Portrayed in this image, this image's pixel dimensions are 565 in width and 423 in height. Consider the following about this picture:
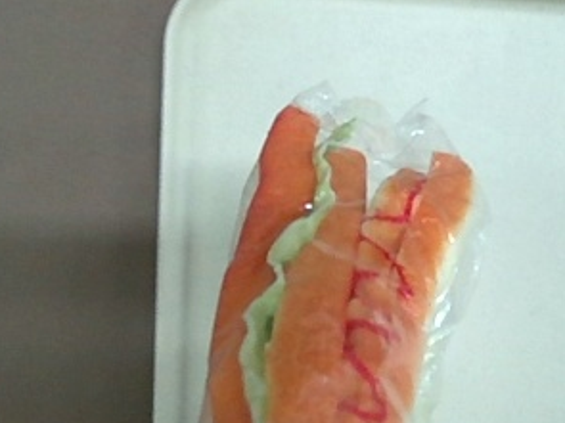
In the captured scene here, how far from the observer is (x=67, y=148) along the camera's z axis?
33.3 cm

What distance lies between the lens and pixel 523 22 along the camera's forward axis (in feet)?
1.038

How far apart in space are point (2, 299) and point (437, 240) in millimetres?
243

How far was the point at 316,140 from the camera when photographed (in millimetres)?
187

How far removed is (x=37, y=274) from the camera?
340 millimetres

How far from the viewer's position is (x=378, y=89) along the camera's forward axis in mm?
322

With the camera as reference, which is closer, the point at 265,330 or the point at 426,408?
the point at 265,330

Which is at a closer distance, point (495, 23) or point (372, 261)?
point (372, 261)

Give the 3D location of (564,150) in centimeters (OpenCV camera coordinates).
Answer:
(12.7, -2.8, 32.2)

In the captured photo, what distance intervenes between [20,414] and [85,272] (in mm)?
69

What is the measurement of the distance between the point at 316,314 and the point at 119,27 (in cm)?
23.2

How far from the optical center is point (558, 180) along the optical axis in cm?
32.3

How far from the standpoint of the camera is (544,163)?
323 millimetres

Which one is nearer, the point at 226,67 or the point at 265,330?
the point at 265,330

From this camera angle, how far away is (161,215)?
330 millimetres

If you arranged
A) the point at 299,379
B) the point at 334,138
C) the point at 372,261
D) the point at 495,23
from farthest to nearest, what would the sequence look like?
the point at 495,23 → the point at 334,138 → the point at 372,261 → the point at 299,379

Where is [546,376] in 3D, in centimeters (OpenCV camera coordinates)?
(12.2, 7.6, 33.3)

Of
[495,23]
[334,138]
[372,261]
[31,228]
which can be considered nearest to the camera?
[372,261]

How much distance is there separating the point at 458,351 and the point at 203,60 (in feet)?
0.564

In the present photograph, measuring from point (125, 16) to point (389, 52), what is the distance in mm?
115

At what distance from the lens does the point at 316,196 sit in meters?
0.165

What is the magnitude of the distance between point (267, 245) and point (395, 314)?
31mm

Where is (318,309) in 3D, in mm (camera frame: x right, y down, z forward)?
(7, 17, 132)
